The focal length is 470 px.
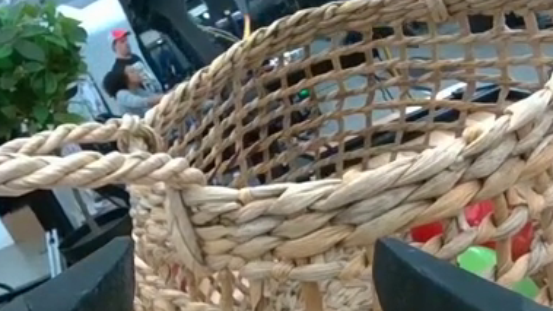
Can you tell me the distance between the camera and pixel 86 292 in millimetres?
72

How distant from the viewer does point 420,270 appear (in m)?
0.089

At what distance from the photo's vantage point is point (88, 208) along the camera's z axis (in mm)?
717

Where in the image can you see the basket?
(366, 186)

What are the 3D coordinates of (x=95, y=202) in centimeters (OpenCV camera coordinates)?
(-29.0, 7.5, 73.2)

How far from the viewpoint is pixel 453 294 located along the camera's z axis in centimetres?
8.0

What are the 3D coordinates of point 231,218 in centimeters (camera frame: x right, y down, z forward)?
(-1.5, 2.0, 15.3)

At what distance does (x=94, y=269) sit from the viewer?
0.082m

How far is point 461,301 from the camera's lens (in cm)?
7.8

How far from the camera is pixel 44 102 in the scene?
0.598 metres

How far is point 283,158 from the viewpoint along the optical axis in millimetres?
390
